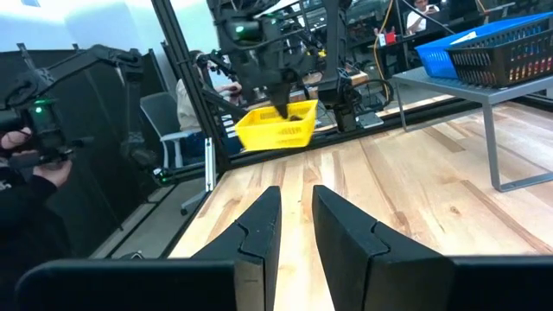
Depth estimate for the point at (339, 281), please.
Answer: ~0.08 meters
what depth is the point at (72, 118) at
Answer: ~2.50 meters
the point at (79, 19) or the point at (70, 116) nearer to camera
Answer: the point at (70, 116)
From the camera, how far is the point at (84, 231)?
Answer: ~2.34 meters
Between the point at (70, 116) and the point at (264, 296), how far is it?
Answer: ~3.06 meters
